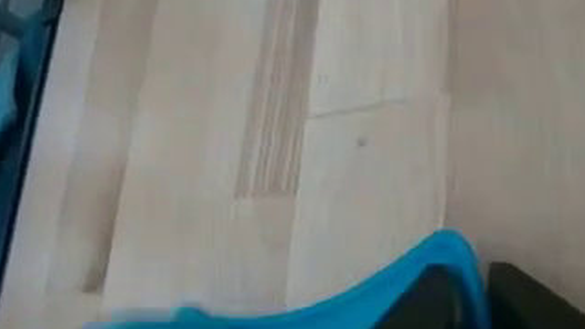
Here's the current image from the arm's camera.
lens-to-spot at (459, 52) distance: 13.6 centimetres.
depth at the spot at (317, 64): 17.5 centimetres.
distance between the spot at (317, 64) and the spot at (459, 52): 5.0 centimetres.
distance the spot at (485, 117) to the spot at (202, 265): 11.0 centimetres.
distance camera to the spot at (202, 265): 20.0 centimetres.
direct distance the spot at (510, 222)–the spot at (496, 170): 1.2 centimetres.
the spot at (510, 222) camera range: 11.8 centimetres.
